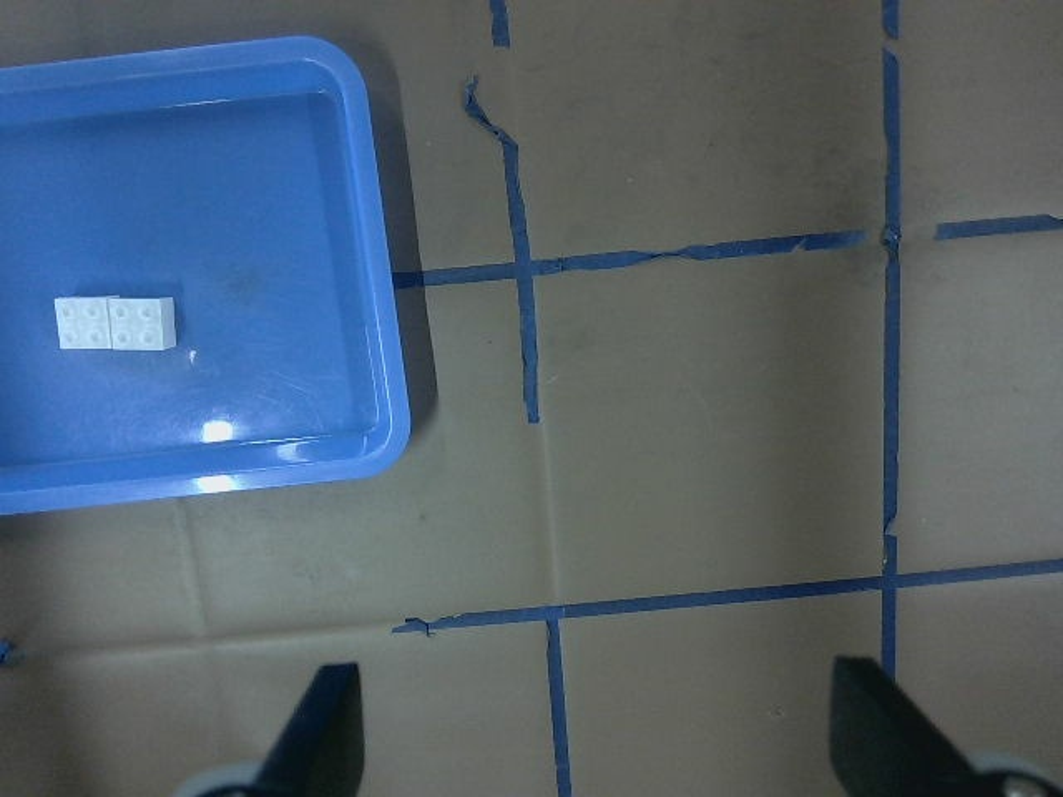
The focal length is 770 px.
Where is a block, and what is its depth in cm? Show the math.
Location: (142, 322)
Endpoints: (142, 299), (142, 349)
Apparent size = 349 − 299 = 50 px
Physical size ≈ 3.1 cm
Depth = focal length × physical size / apparent size = 770 × 3.1 / 50 = 47.7 cm
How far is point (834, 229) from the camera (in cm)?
49.5
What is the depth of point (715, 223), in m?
0.492
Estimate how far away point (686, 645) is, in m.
0.549
